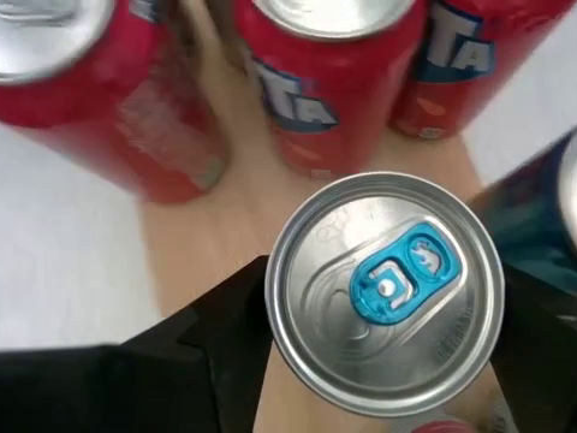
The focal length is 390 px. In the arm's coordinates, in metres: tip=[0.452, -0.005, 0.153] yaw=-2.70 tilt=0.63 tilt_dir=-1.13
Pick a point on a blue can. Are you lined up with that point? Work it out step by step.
Blue can: pixel (385, 283)
Spot straight below the gripper: (374, 283)
Error right in the picture ≈ 0.000 m
Error up in the picture ≈ -0.002 m
Picture right, in the arm's axes = (cos(yaw), sin(yaw)) = (cos(-2.70), sin(-2.70)) = (-0.904, -0.427)
Picture up, in the arm's axes = (-sin(yaw), cos(yaw)) = (0.427, -0.904)
Move = error right · picture right + error up · picture up = 0.000 · (-0.904, -0.427) + (-0.002) · (0.427, -0.904) = (-0.001, 0.002) m
Target = tip + move = (0.452, -0.005) + (-0.001, 0.002) = (0.451, -0.003) m
Length of the move = √((-0.001)² + 0.002²) = 0.002 m
Lined up (within 0.02 m)? 0.002 < 0.02, so yes
